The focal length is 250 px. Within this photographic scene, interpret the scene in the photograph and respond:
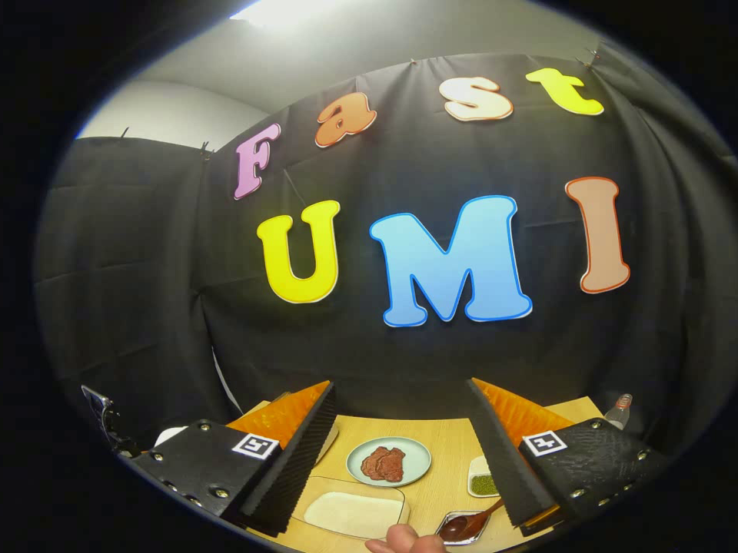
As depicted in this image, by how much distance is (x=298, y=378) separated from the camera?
0.705m

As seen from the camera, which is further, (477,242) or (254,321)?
(254,321)

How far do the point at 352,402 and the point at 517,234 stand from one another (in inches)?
26.65

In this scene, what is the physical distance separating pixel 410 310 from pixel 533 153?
52.1cm

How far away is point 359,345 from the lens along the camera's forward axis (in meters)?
0.621

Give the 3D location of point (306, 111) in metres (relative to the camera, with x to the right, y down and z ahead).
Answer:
(-0.254, -0.682, 0.695)

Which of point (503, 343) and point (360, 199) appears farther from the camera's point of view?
point (360, 199)

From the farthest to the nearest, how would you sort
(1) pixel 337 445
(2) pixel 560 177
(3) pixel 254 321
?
(3) pixel 254 321
(1) pixel 337 445
(2) pixel 560 177

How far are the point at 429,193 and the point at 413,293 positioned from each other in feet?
0.865

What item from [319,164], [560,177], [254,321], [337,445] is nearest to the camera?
[560,177]

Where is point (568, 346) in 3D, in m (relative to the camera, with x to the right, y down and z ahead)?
(0.451, 0.182, 0.407)

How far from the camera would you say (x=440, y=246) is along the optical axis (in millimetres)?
523

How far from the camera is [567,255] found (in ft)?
1.304

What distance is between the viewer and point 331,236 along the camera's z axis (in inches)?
25.23

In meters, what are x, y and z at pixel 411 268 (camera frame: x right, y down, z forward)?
(0.096, -0.021, 0.549)

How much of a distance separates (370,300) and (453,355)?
0.251 meters

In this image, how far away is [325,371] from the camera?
2.194 ft

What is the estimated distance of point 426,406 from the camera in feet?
1.850

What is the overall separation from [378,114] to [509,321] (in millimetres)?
723

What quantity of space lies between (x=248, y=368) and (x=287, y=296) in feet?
1.254

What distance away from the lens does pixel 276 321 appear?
28.00 inches

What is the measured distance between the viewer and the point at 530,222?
0.431 m

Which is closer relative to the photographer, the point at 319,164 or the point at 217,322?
the point at 319,164
